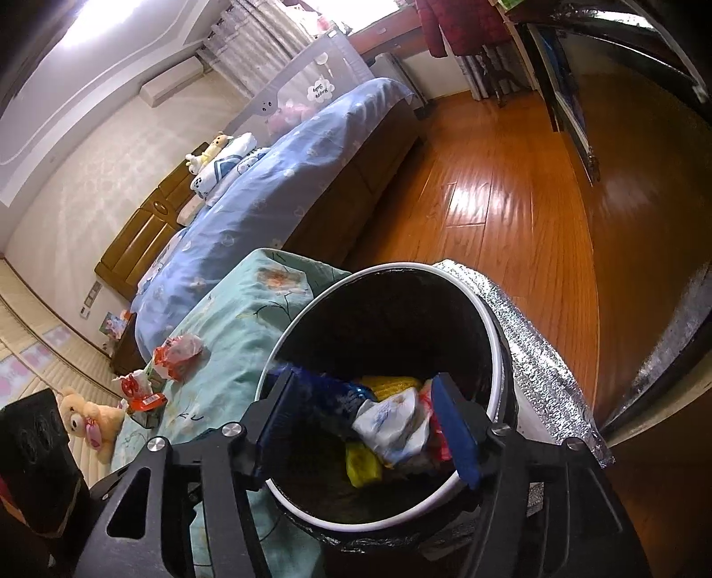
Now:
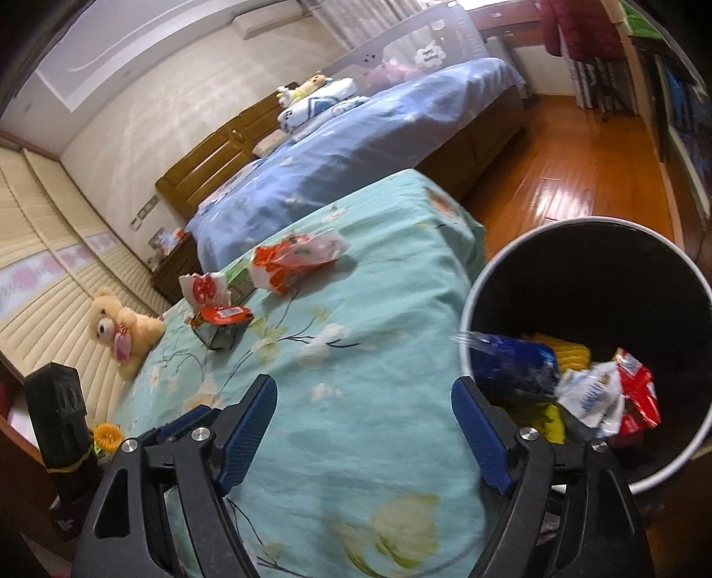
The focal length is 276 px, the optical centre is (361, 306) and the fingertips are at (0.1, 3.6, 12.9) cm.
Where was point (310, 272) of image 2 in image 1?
[190, 363]
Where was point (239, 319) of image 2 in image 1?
[158, 404]
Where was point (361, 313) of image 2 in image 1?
[207, 394]
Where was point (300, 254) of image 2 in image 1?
[175, 354]
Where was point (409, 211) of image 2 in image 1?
[238, 302]
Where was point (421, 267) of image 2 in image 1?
[233, 356]
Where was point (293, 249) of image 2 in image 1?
[170, 351]
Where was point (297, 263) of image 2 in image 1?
[176, 360]
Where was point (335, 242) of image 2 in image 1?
[192, 341]
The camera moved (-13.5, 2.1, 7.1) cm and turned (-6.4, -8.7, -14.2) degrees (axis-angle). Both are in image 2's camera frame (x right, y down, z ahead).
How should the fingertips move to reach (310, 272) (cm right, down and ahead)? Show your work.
Match in image 1: (190, 363)
Lens distortion: too large to triangulate
Estimated depth ≈ 28.2 cm
Right of the camera = (x - centre x) · depth / focal length = (310 - 361) · 28.2 / 276 = -5.2 cm
Down from the camera = (y - centre y) · depth / focal length = (272 - 306) · 28.2 / 276 = -3.5 cm
From the fingertips = (right, down, depth) - fingertips = (-5.2, -3.5, 28.2) - (0.1, 3.6, 12.9) = (-5.3, -7.1, 15.3) cm
Would the fingertips close on that exact spot? no
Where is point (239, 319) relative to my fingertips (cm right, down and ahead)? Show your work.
Match in image 1: (158, 404)
Lens distortion: too large to triangulate
Estimated depth ≈ 28.4 cm
Right of the camera ≈ -13.6 cm
Down from the camera ≈ 1.4 cm
From the fingertips = (right, down, depth) - fingertips = (-13.6, 1.4, 28.4) - (0.1, 3.6, 12.9) = (-13.7, -2.2, 15.5) cm
Would the fingertips close on that exact spot? no
